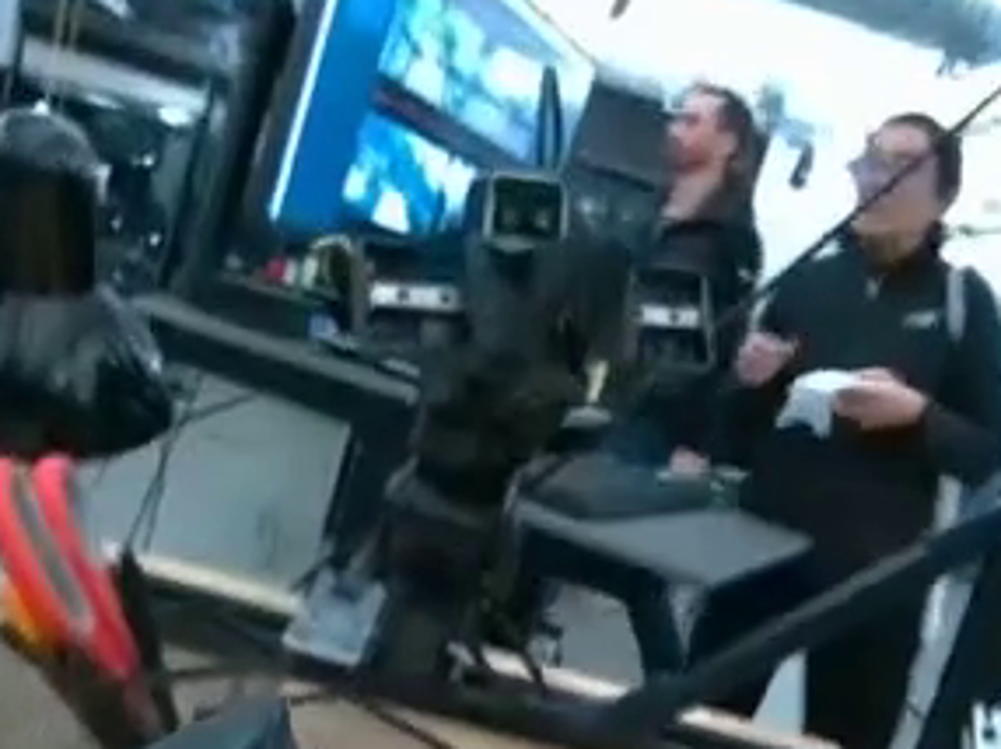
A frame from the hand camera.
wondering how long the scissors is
about 7.5 centimeters

